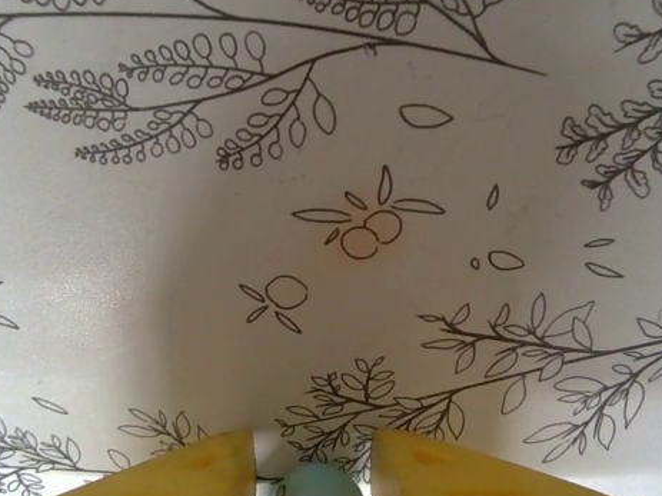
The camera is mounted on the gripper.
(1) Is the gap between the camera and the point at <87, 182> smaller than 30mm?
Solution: No
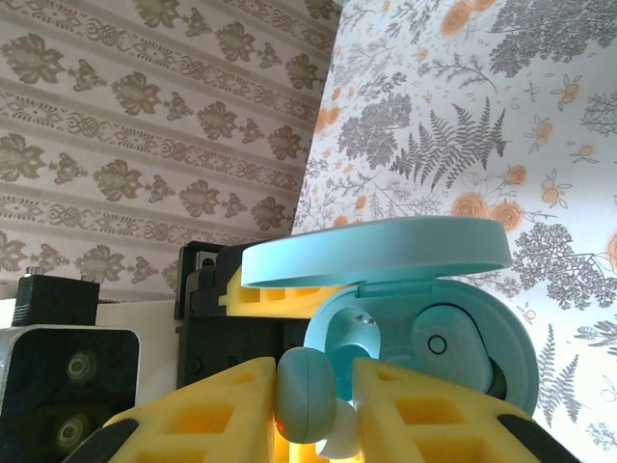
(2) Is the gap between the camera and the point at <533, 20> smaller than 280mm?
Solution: No
